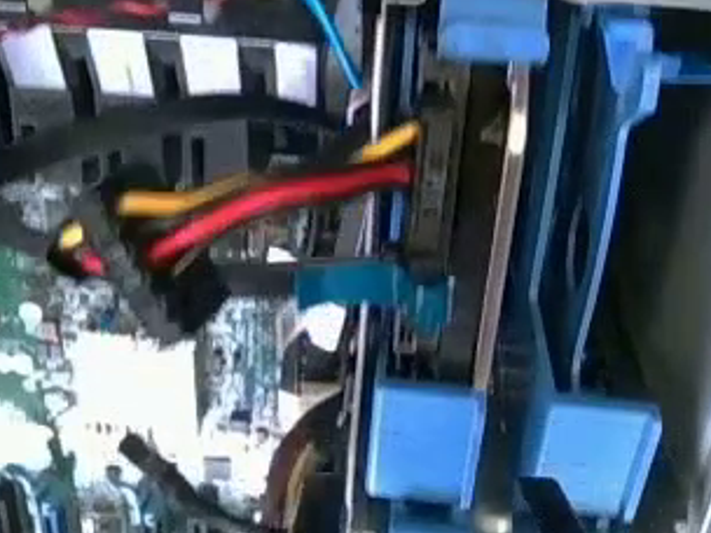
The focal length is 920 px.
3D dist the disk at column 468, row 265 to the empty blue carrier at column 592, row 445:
44 mm
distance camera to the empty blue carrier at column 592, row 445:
177 mm
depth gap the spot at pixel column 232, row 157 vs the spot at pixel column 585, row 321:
30 mm
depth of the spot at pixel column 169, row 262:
124 mm
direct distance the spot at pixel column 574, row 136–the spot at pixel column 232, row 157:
80 mm
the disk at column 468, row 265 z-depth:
166 mm
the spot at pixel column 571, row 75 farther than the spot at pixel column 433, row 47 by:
33 mm
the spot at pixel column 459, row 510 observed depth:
187 mm
